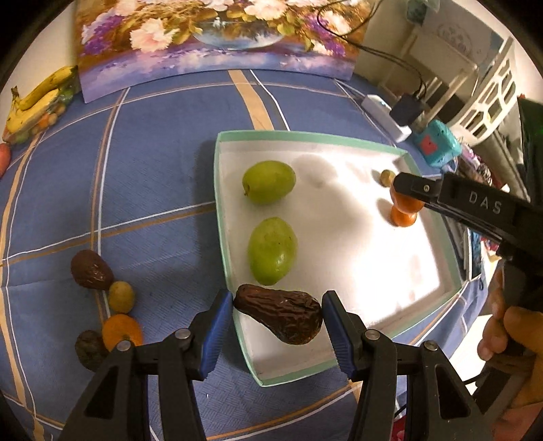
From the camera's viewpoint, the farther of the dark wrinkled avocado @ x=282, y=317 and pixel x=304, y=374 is pixel x=304, y=374.
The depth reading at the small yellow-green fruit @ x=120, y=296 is 12.4 cm.
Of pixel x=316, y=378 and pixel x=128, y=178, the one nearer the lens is pixel x=316, y=378.
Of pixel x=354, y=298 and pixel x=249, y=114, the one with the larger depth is pixel x=249, y=114.
